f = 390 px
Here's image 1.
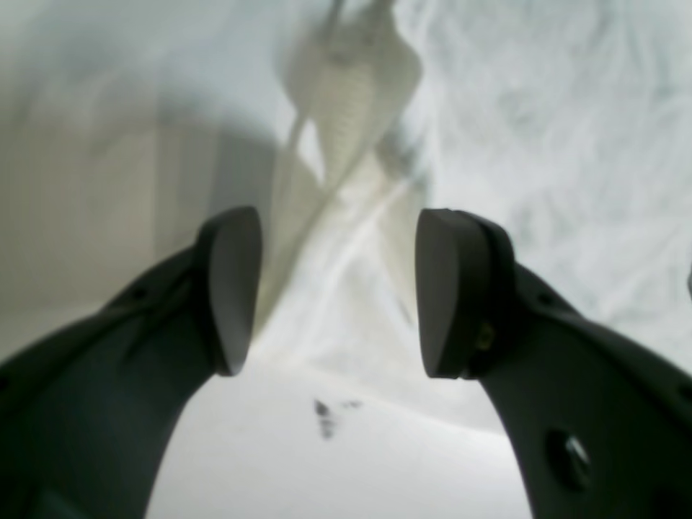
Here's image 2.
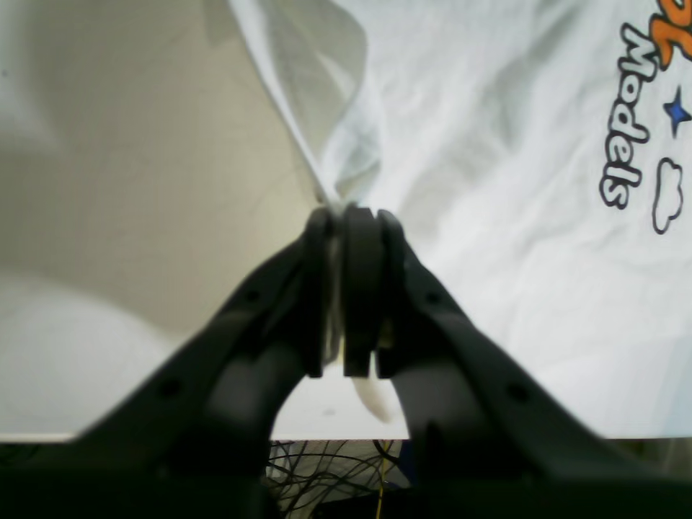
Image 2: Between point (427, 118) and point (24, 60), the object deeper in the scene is point (427, 118).
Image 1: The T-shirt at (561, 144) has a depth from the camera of 182 millimetres.
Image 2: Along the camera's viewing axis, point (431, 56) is 158 millimetres out.
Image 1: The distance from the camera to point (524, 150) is 173 millimetres.
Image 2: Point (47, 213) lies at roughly 122 millimetres from the camera.
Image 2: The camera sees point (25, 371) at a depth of 121 millimetres.
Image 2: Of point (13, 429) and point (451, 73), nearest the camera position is point (13, 429).
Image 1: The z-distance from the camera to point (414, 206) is 147 millimetres.
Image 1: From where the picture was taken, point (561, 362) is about 69 millimetres away.
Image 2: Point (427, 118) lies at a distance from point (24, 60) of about 135 millimetres.
